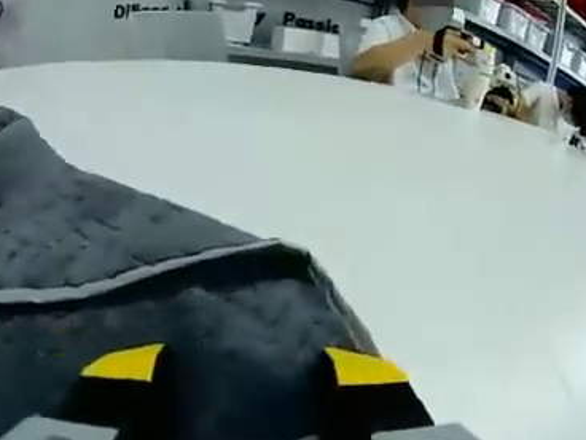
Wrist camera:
The spot at pixel [518, 322] is at a depth of 0.179 m.
The estimated depth of the spot at pixel [367, 96] from the camera is 0.709 m.
A straight line from the spot at pixel [367, 96] to the spot at pixel [425, 354] would be 0.661 m long.
The spot at pixel [352, 131] sits 0.449 m from the camera.
